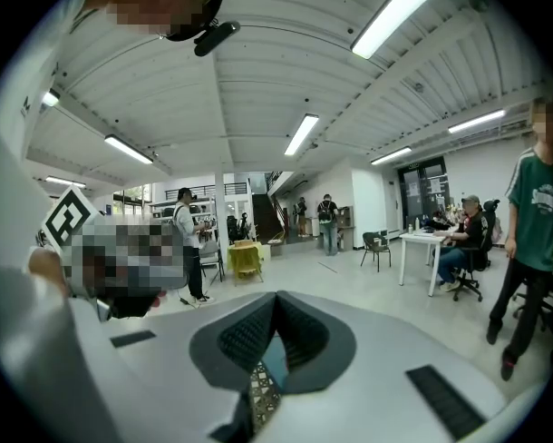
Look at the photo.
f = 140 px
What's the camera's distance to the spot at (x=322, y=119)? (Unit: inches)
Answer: 87.7 in
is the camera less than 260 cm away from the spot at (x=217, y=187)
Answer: no
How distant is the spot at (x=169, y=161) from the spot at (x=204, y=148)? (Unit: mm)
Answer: 1186 mm
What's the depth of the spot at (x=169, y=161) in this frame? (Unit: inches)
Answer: 117.7 in
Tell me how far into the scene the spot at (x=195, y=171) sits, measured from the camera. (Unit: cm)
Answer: 376.1 cm
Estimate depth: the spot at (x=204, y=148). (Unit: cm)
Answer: 282.3 cm
